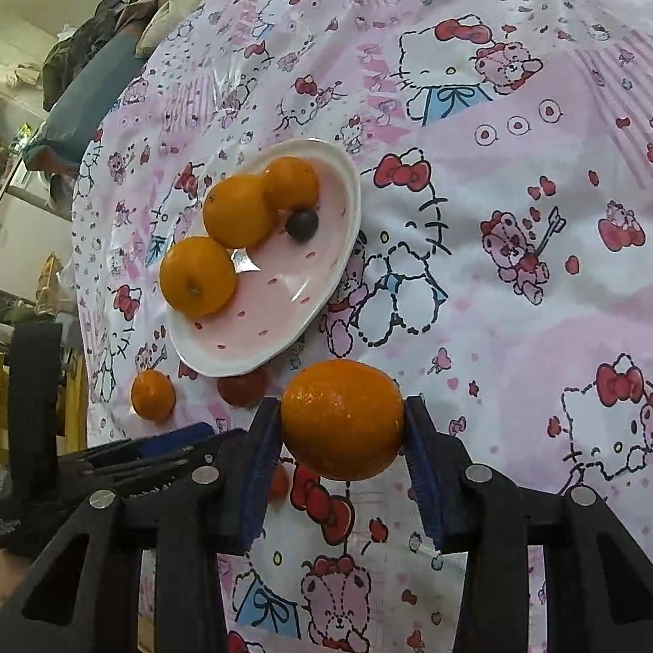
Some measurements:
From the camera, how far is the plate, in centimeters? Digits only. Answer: 25.7
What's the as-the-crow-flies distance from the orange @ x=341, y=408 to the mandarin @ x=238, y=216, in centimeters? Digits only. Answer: 19.8
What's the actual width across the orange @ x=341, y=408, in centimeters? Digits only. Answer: 3.8
